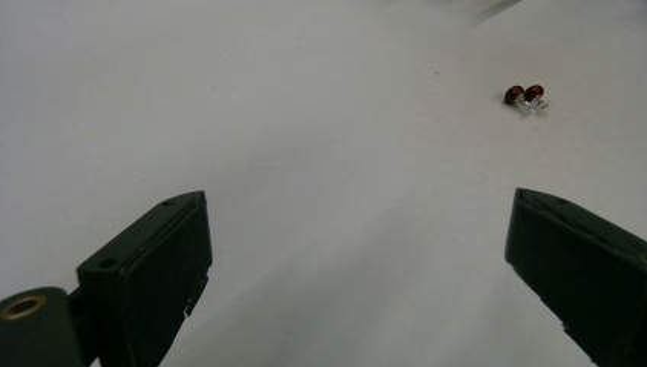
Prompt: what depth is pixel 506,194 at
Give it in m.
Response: I'd say 0.164 metres.

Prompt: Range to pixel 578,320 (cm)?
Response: Approximately 7.0 centimetres.

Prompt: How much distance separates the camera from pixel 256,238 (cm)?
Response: It's about 14.5 centimetres away.

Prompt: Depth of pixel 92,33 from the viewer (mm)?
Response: Its depth is about 233 millimetres.

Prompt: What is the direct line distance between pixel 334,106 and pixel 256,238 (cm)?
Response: Approximately 9.5 centimetres.

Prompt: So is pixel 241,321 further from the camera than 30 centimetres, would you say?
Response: no

